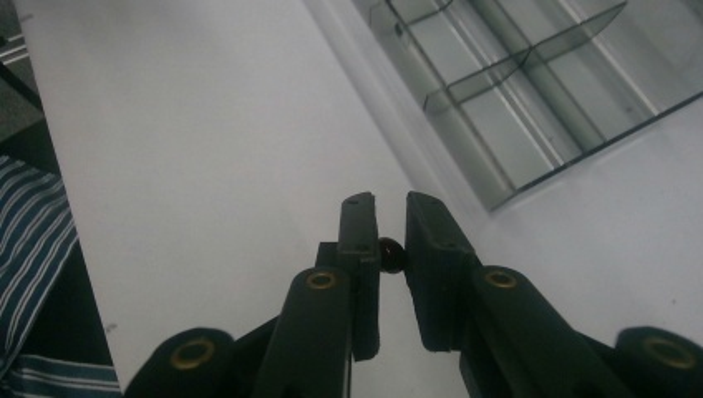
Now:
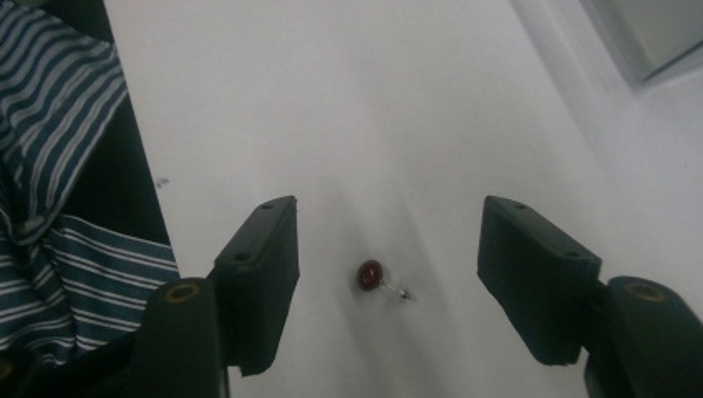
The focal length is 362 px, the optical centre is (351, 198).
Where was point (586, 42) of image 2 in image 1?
[450, 176]
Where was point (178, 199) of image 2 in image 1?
[124, 342]
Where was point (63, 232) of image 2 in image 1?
[21, 373]
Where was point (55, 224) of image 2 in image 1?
[14, 365]
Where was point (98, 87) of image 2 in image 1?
[57, 224]
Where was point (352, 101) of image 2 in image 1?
[268, 242]
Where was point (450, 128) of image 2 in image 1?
hidden
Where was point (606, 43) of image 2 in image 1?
[464, 177]
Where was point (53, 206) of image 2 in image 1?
[13, 348]
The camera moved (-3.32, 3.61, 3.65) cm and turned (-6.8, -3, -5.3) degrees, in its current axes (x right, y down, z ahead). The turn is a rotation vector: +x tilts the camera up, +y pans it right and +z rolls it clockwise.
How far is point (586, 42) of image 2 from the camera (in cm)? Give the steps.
Same point in image 1: (450, 176)
Lens distortion: small
Without the rotation = (450, 176) rotated by (6.8, 3, 5.3) degrees = (476, 142)
Disparity in x = 476 − 586 = -110 px
Pixels from centre = 476 − 351 = 125 px
Depth = (focal length × move right − pixels from centre × move ahead) ÷ disparity = (362 × (-3.32) − 125 × 3.65) ÷ (-110) = (-1201.84 − 456.25) ÷ (-110) = -1658.09 ÷ (-110) = 15.1 cm
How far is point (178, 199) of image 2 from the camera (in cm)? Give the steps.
Same point in image 1: (124, 342)
Lens distortion: small
Without the rotation = (124, 342) rotated by (6.8, 3, 5.3) degrees = (147, 272)
Disparity in y = 272 − 199 = 73 px
Pixels from centre = 272 − 198 = 74 px
Depth = (focal length × move down − pixels from centre × move ahead) ÷ disparity = (362 × 3.61 − 74 × 3.65) ÷ 73 = (1306.82 − 270.1) ÷ 73 = 1036.72 ÷ 73 = 14.2 cm
